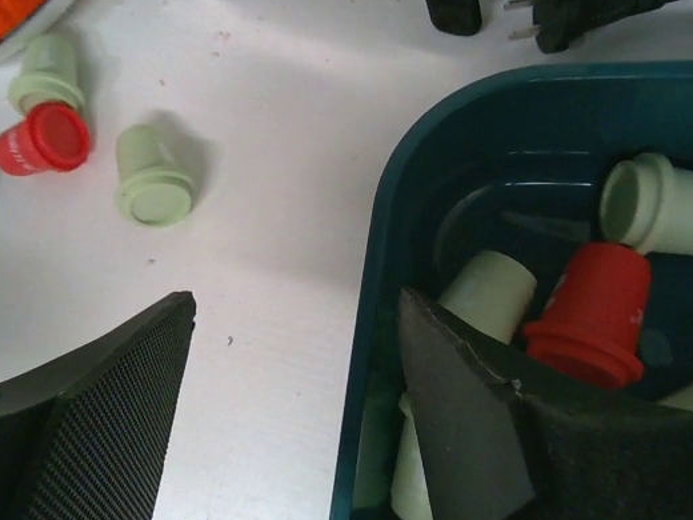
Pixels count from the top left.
<question>Does the dark teal plastic storage basket @ (519, 150) have to be shifted right or left in the frame to come in line with the gripper?</question>
<answer>Left</answer>
<question>Given the red pod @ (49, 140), is the dark teal plastic storage basket @ (519, 150) left or right of it in the image?</question>
<answer>Right</answer>
